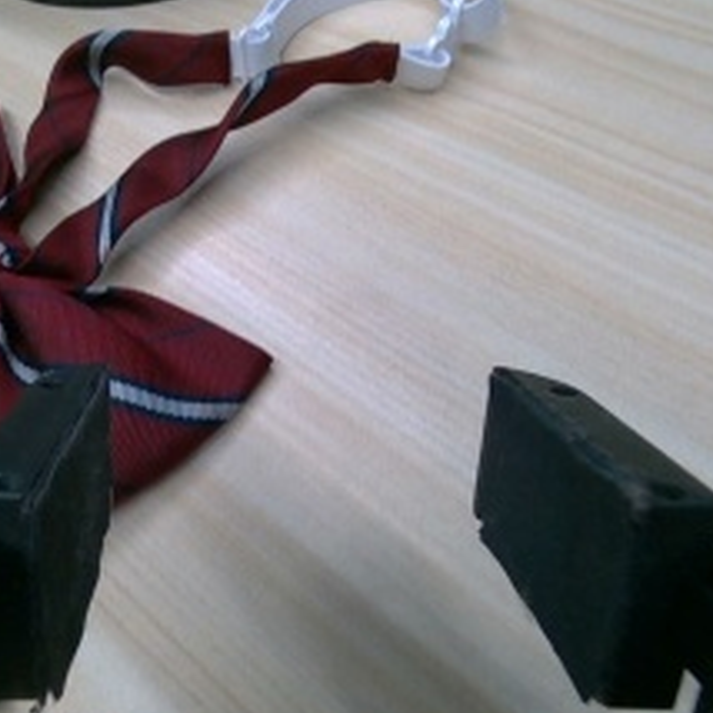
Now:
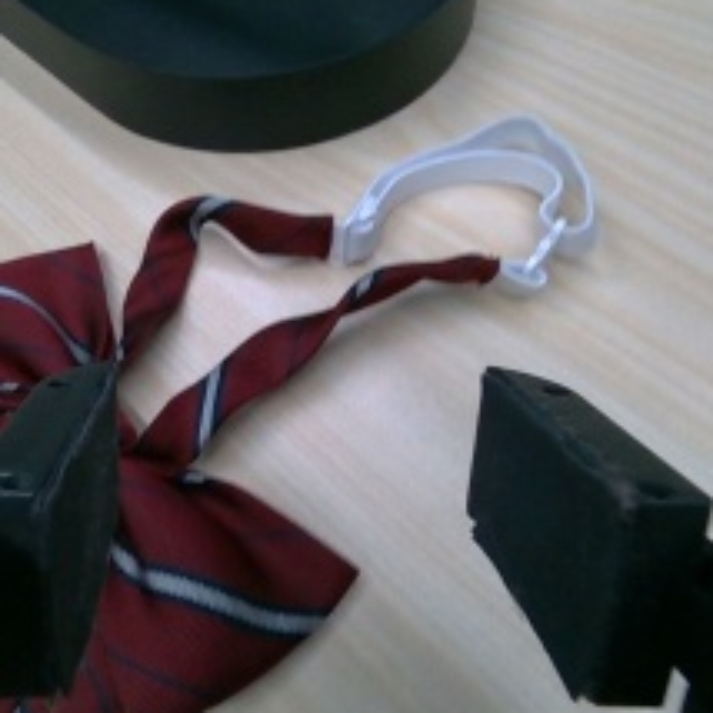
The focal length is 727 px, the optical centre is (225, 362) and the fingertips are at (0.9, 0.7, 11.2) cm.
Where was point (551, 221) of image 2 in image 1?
[450, 1]
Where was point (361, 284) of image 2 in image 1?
[254, 83]
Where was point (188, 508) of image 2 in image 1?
[90, 315]
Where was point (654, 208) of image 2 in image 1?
out of view
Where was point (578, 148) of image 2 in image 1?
out of view
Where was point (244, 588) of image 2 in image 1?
[153, 382]
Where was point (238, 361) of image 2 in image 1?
[133, 178]
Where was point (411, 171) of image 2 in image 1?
out of view
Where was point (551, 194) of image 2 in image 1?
out of view
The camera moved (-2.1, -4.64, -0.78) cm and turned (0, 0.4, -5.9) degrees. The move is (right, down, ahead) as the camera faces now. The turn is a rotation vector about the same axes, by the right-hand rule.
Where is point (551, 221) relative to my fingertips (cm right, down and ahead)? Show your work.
Match in image 1: (450, 1)
Lens distortion: small
With the camera's turn undone = (450, 1) rotated by (0, -0.4, 5.9) degrees = (480, 27)
Parallax in y = 27 - 221 = -194 px
Pixels from centre = 27 - 362 = -335 px
Depth = (focal length * move down - pixels from centre * move ahead) / parallax = (727 * (-4.64) - (-335) * (-0.78)) / (-194) = (-3373.28 - 261.3) / (-194) = -3634.58 / (-194) = 18.7 cm
Right of the camera = (x - centre x) * depth / focal length = (551 - 225) * 18.7 / 727 = 8.4 cm
Down from the camera = (y - centre y) * depth / focal length = (221 - 362) * 18.7 / 727 = -3.6 cm
Offset = (right, down, depth) - fingertips = (8.4, -3.6, 18.7) - (0.9, 0.7, 11.2) = (7.5, -4.3, 7.5) cm
Would closing now pinch that exact spot? no
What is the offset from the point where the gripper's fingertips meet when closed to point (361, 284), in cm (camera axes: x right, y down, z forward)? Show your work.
Match in image 1: (254, 83)
Lens distortion: small
With the camera's turn undone = (254, 83) rotated by (0, -0.4, 5.9) degrees = (277, 87)
Parallax in y = 87 - 284 = -197 px
Pixels from centre = 87 - 362 = -275 px
Depth = (focal length * move down - pixels from centre * move ahead) / parallax = (727 * (-4.64) - (-275) * (-0.78)) / (-197) = (-3373.28 - 214.5) / (-197) = -3587.78 / (-197) = 18.2 cm
Right of the camera = (x - centre x) * depth / focal length = (361 - 225) * 18.2 / 727 = 3.4 cm
Down from the camera = (y - centre y) * depth / focal length = (284 - 362) * 18.2 / 727 = -2.0 cm
Offset = (right, down, depth) - fingertips = (3.4, -2.0, 18.2) - (0.9, 0.7, 11.2) = (2.5, -2.7, 7.0) cm
Would closing now pinch that exact spot? no
